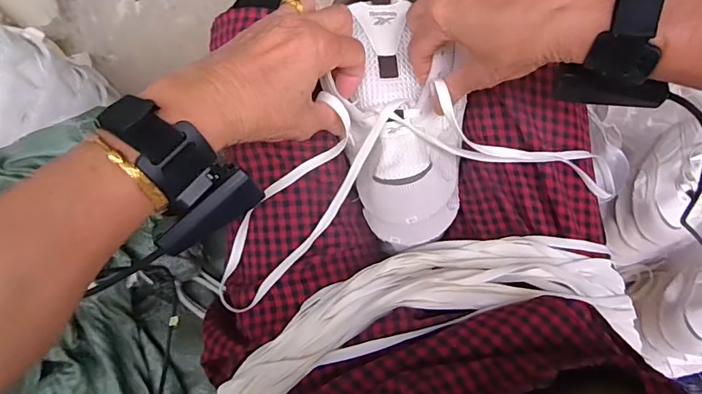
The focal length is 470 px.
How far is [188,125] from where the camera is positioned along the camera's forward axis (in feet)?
0.869

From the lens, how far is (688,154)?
61.0 cm

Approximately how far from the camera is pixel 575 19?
0.259 metres

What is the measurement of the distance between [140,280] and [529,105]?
1.700ft

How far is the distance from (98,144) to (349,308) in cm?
20.6

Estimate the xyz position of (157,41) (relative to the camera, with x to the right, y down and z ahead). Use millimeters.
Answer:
(-372, -303, 973)

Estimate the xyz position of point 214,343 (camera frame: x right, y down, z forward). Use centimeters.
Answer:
(-11.4, 12.5, 40.7)

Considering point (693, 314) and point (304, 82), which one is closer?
point (304, 82)

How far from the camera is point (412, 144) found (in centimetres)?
37.8

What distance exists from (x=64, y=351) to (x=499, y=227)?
1.749ft

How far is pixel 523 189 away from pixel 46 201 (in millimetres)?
328

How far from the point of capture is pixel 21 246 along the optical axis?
0.222 meters

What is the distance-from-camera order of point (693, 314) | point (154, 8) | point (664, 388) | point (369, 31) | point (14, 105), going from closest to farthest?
point (664, 388) → point (369, 31) → point (693, 314) → point (14, 105) → point (154, 8)

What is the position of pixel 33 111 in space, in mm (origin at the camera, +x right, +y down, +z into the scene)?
(-401, -108, 648)

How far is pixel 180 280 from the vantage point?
2.326ft

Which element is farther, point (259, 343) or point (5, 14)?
point (5, 14)

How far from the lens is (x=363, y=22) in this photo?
14.91 inches

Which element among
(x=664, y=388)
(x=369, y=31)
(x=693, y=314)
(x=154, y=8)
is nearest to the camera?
(x=664, y=388)

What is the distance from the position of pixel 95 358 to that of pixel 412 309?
0.468 m

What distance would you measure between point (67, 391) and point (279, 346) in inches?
14.64

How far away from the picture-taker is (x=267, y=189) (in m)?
0.399

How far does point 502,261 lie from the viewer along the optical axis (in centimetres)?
38.9
